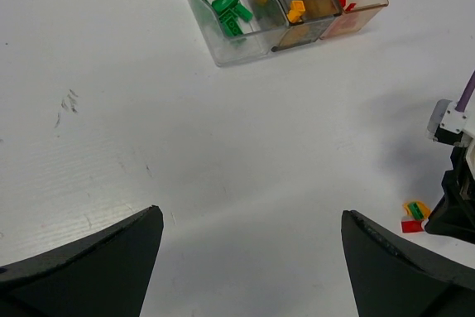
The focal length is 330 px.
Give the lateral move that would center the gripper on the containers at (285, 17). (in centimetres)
Right: 2.7 centimetres.

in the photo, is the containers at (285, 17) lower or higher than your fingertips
Higher.

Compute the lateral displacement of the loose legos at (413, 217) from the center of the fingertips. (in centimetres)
Right: 21.1 centimetres.

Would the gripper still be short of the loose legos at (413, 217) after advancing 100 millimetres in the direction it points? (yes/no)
Yes.

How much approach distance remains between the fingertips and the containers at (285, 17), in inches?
Approximately 11.4 inches.

